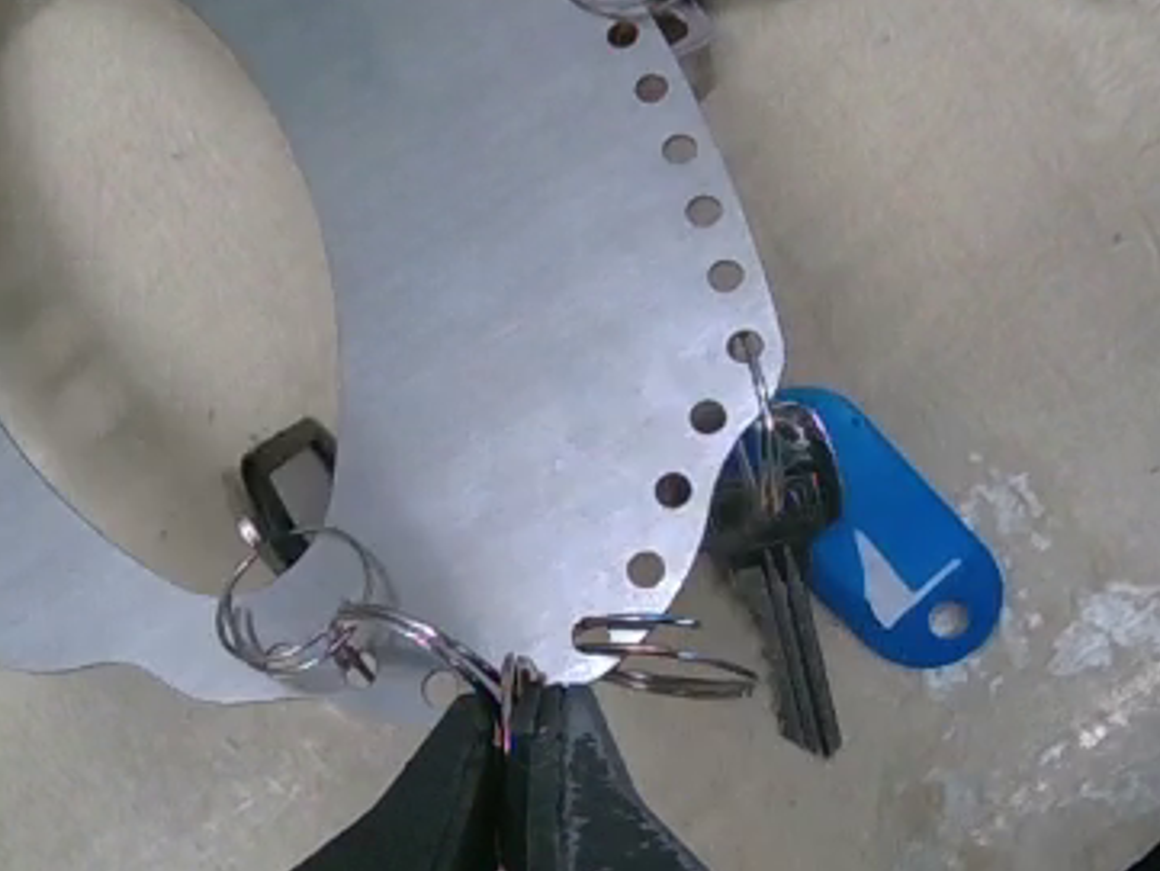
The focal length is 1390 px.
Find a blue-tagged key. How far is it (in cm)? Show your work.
Pixel: (907, 580)
Edge pixels: (814, 582), (924, 479)
Size in pixels = √((924 − 814)² + (582 − 479)²) = 151 px
Real size ≈ 2.1 cm
Distance from the camera = focal length × real size / size in pixels = 1390 × 2.1 / 151 = 19.3 cm
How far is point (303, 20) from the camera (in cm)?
18.6
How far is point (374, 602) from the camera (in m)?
0.172
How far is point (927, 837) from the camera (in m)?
0.204
